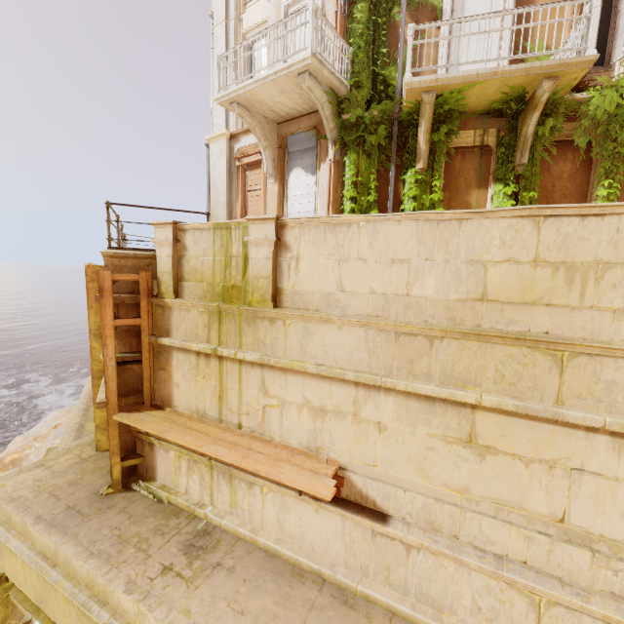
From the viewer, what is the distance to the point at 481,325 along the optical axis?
13.3 ft

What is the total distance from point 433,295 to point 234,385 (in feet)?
12.6

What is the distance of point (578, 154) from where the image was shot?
25.5 feet

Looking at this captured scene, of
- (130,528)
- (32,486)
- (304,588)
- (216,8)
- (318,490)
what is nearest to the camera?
(318,490)

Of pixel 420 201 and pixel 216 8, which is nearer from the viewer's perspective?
pixel 420 201

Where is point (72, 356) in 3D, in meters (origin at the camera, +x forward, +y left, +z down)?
(29.00, 22.25, 4.12)

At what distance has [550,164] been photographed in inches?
313

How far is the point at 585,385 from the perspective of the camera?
11.7 ft

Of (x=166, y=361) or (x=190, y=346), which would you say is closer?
(x=190, y=346)

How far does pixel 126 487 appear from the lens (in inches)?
267

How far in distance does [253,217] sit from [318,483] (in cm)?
426

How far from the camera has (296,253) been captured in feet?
16.8

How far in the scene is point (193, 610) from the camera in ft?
14.5

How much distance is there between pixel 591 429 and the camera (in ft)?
11.8

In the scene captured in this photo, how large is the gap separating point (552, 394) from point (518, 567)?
7.38 feet

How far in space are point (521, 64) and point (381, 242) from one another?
5.39 meters

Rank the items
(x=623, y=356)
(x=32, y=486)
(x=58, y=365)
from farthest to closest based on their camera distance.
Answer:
(x=58, y=365), (x=32, y=486), (x=623, y=356)

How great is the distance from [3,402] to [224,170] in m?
20.5

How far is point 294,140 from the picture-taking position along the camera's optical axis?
33.3 ft

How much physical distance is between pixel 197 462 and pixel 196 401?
3.89 feet

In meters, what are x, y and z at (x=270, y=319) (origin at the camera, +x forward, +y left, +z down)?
(5.35, 0.71, 0.13)

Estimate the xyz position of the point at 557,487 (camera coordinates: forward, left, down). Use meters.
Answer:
(3.78, -2.97, 2.12)

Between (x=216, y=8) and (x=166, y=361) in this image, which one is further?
(x=216, y=8)
